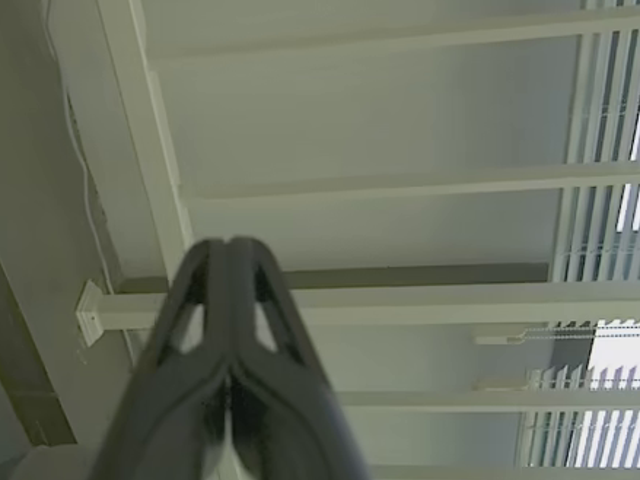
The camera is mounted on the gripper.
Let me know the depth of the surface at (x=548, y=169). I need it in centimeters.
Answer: It's about 86.5cm away.
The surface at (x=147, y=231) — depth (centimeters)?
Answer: Somewhere near 113.0cm.
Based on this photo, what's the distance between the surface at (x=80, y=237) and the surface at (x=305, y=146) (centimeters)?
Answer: It's about 35.0cm.
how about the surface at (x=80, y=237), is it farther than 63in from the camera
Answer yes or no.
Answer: no
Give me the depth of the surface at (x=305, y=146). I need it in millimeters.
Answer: 992mm.
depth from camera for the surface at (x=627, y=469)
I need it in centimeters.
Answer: Estimated at 122.3cm.
